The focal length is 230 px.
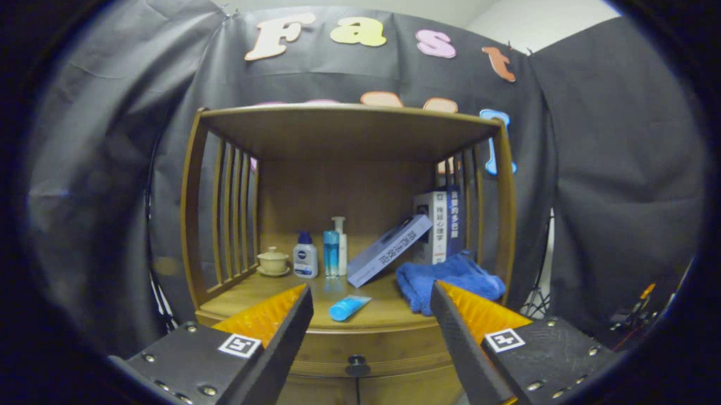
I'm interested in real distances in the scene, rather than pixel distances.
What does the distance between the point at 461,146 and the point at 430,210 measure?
199 millimetres

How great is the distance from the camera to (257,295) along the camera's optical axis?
0.414 meters

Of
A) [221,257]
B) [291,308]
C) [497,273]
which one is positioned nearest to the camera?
[291,308]

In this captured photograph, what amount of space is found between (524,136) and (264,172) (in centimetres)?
104.3

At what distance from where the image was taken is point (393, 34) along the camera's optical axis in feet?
2.294

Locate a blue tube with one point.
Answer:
[349, 307]

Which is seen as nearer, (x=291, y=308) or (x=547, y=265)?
(x=291, y=308)

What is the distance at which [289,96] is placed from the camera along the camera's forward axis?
25.78 inches

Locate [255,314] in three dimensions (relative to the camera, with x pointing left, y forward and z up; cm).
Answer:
(5.6, 10.0, -6.8)

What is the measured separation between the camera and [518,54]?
32.37 inches

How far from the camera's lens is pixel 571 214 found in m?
0.731

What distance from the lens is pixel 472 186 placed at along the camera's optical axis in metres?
0.494

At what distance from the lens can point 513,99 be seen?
30.90 inches

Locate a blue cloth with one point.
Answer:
[446,279]

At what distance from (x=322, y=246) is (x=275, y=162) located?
0.324m

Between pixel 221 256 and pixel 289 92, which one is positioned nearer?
pixel 221 256

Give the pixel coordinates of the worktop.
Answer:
(318, 301)

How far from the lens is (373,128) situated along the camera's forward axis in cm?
43.2

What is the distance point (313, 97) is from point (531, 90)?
1.075 m

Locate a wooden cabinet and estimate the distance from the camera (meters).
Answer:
(352, 218), 0.679 meters

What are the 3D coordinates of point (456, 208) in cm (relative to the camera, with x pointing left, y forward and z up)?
(-22.5, 51.5, -1.6)
